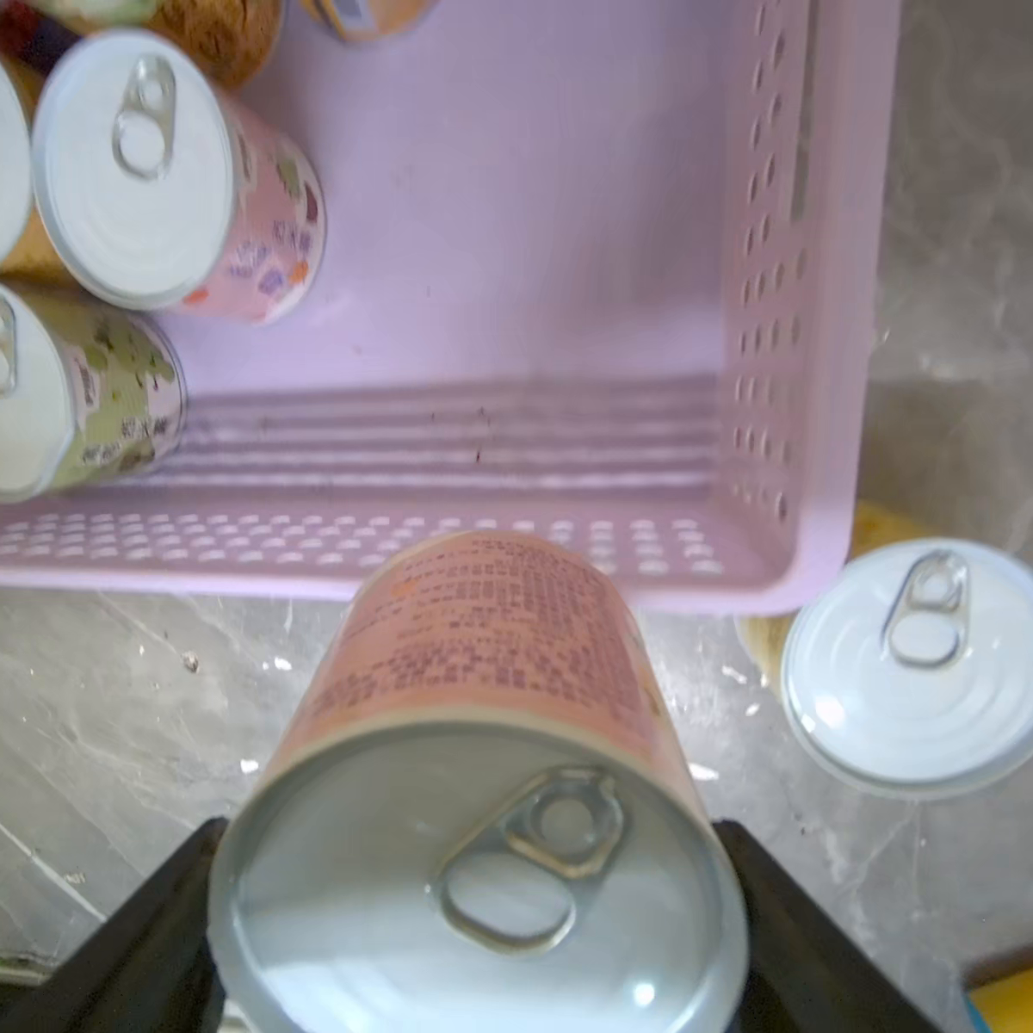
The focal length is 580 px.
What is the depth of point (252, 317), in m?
0.241
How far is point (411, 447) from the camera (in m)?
0.250
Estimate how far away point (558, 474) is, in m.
0.240
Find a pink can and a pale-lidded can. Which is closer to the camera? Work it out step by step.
Pink can: pixel (177, 191), depth ≈ 18.7 cm
Pale-lidded can: pixel (475, 869), depth ≈ 8.2 cm
Comparison: 8.2 < 18.7
Closer: pale-lidded can
